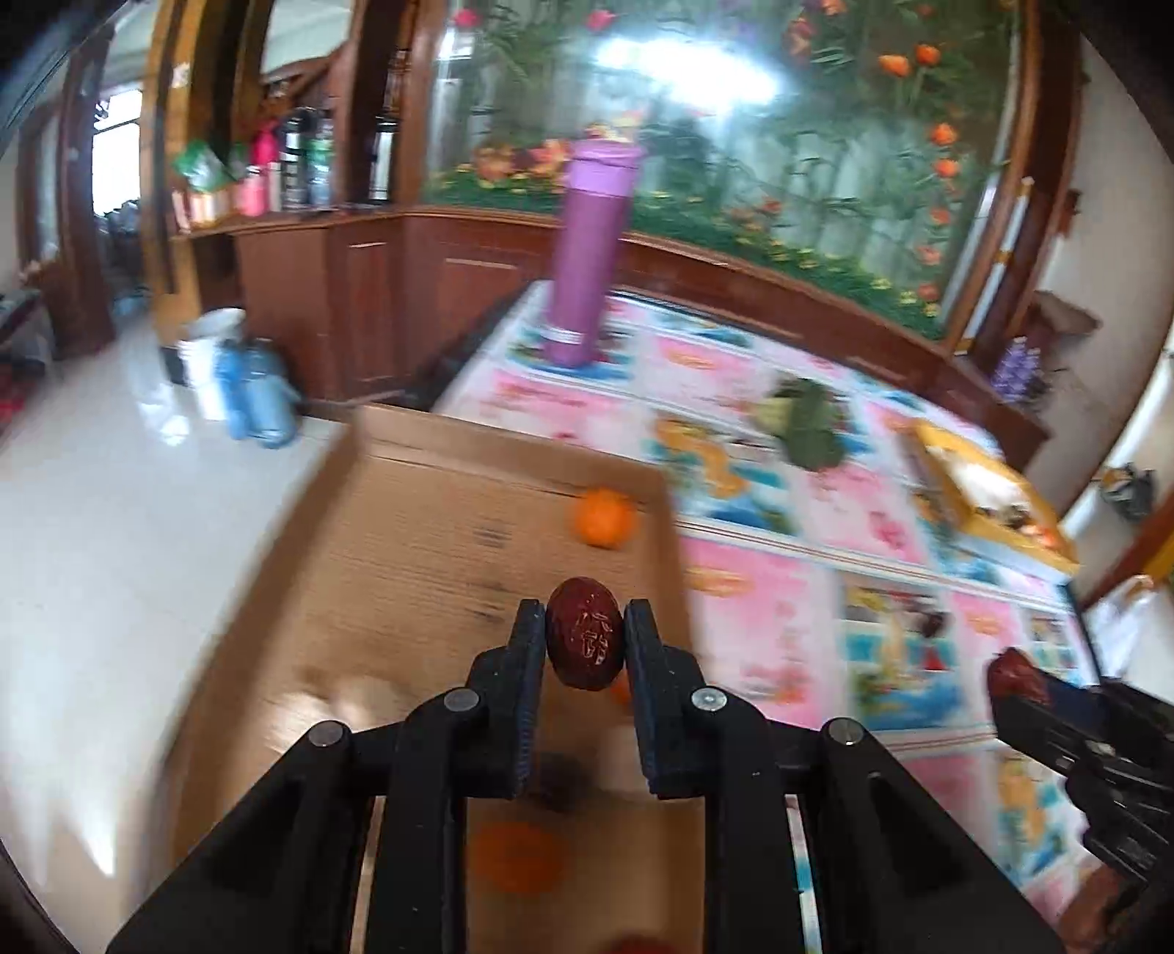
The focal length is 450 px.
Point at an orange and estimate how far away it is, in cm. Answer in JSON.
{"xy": [605, 514], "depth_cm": 25.4}
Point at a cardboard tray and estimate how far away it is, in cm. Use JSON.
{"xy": [405, 558], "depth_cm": 22.9}
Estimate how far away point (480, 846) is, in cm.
12.4
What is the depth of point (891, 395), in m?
0.522
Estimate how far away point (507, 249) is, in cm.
113.0
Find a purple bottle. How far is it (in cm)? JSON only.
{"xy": [601, 180], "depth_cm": 30.5}
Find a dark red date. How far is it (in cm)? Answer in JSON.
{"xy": [585, 624], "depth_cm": 11.9}
